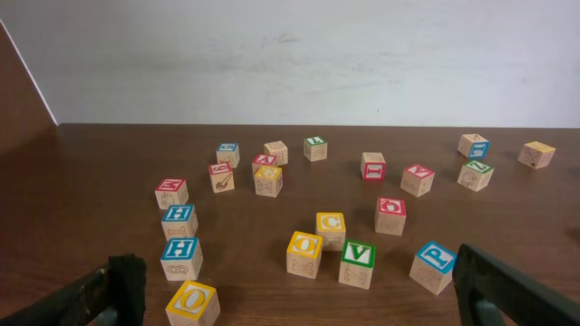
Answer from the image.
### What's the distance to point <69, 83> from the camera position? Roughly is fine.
That's 24 in.

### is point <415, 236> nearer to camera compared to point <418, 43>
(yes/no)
yes

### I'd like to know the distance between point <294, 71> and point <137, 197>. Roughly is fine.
approx 14 in

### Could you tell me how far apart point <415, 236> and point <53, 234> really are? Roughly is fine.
roughly 17 in

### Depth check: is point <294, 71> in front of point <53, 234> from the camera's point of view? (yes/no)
no

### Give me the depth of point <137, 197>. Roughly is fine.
Roughly 16 in.

